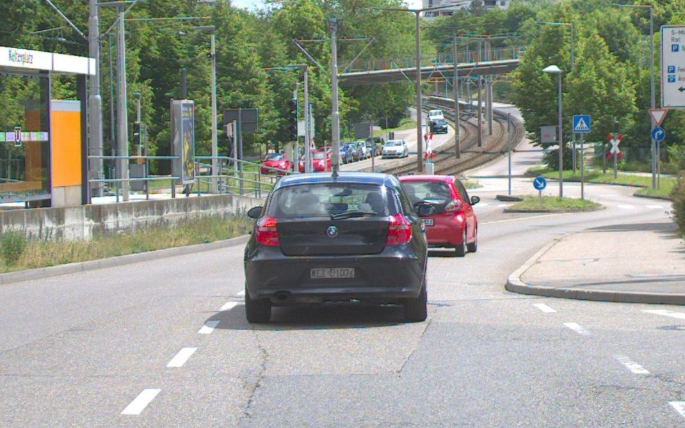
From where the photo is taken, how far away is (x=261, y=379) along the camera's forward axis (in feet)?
52.5

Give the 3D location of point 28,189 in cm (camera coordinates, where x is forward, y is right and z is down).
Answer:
(3661, -521, -42)

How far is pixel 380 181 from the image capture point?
19984mm

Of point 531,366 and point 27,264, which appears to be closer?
point 531,366

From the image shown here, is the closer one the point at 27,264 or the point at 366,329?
the point at 366,329

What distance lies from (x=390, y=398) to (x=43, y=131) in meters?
23.5

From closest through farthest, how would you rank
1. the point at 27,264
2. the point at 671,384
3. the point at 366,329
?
the point at 671,384 < the point at 366,329 < the point at 27,264

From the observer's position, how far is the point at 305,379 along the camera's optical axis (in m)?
15.8

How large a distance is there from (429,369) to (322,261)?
3410 mm

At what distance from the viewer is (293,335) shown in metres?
19.6

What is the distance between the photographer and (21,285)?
27.4 metres

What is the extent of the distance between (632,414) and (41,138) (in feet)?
81.5

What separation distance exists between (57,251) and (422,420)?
63.2ft

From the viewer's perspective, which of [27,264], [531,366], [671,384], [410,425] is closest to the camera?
[410,425]

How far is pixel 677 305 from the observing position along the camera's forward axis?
22.8 m

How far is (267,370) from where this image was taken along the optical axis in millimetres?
16483

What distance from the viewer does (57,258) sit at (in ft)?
101

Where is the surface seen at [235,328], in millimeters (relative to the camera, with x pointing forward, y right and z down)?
(20177, -976, 1045)

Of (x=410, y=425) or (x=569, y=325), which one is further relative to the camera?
(x=569, y=325)

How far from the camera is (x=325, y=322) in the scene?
21.1 meters

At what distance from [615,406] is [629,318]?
7.25 metres

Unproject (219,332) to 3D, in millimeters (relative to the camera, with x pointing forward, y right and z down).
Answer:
(19654, -1095, 1052)

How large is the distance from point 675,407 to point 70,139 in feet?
85.9
